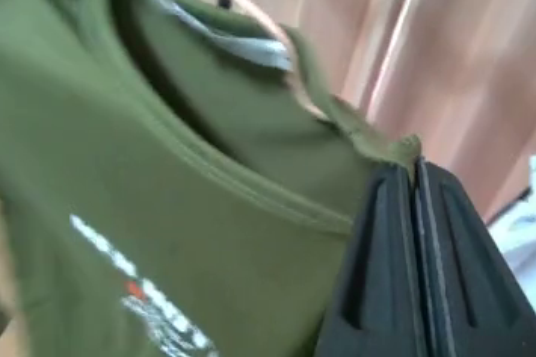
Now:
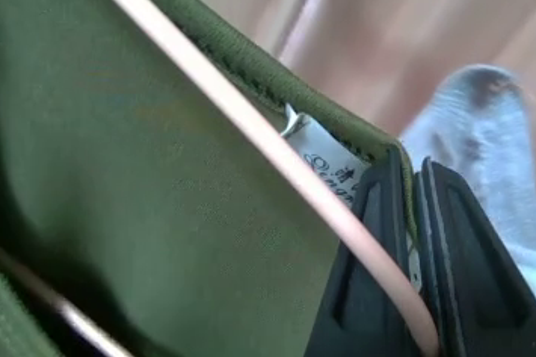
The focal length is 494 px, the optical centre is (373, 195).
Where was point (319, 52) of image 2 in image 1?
[408, 79]
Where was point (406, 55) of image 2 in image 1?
[491, 66]
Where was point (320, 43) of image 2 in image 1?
[409, 70]
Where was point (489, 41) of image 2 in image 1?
out of view
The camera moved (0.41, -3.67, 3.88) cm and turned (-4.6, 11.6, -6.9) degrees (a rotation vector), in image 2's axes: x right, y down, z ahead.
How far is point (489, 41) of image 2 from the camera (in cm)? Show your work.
Same point in image 1: out of view, so can't triangulate
Depth ≈ 60.0 cm
